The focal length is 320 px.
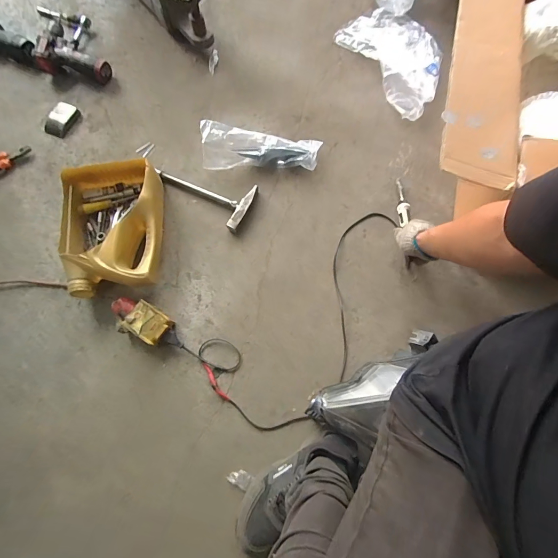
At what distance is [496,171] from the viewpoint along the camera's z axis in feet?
1.772

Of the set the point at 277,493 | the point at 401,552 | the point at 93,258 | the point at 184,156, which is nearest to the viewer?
the point at 401,552

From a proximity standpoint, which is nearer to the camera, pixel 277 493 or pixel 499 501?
pixel 499 501

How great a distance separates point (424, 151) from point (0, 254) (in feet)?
3.514

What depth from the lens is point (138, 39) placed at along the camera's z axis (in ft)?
3.130

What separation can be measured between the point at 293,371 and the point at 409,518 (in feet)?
1.321

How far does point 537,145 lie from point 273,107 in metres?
0.597

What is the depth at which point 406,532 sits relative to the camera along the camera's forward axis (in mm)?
266

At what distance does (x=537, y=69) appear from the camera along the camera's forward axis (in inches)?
31.02

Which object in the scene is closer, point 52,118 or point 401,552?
point 401,552

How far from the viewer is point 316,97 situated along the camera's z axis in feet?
2.885

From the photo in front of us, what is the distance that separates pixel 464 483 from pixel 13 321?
33.53 inches

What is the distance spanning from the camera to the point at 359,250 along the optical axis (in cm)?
74.4

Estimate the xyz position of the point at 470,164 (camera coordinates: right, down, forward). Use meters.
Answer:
(0.318, -0.191, 0.535)

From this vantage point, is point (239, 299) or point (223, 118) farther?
point (223, 118)

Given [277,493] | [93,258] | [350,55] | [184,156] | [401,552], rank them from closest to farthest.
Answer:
[401,552]
[277,493]
[93,258]
[184,156]
[350,55]

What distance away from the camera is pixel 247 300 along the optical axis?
711 millimetres

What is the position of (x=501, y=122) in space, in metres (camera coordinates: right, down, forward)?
(0.404, -0.283, 0.584)

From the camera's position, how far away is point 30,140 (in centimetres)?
84.8

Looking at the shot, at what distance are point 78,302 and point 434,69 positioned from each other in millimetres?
1057

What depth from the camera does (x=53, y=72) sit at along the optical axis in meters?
0.901

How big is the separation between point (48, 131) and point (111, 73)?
238mm

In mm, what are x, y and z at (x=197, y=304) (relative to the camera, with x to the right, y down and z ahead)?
(-180, 57, 713)
